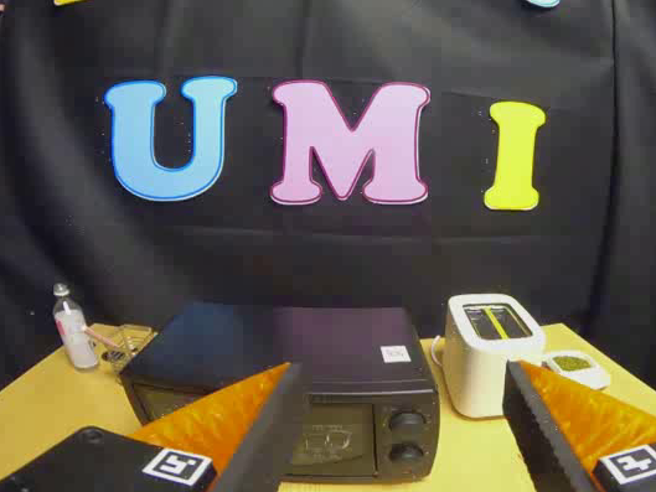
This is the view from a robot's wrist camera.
closer one (the small dish at (579, 368), the white toaster at (489, 352)) = the white toaster
closer one (point (128, 22), point (585, 196)) = point (128, 22)
closer one (point (108, 403), point (454, 68)) = point (108, 403)
closer one (point (366, 469), point (608, 136)) = point (366, 469)
